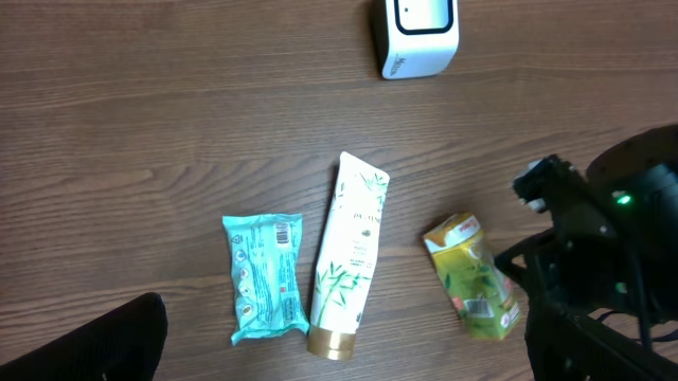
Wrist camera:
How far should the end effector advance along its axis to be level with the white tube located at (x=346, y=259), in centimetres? 22
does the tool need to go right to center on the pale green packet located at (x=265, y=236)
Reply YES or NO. NO.
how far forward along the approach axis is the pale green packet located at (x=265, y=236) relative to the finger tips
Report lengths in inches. 9
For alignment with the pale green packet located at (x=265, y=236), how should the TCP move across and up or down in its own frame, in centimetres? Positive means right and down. -8, 13
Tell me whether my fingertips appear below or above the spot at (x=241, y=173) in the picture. Below.
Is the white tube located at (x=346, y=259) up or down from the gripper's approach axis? down
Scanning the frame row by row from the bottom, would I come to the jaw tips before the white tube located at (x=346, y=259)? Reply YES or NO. YES.
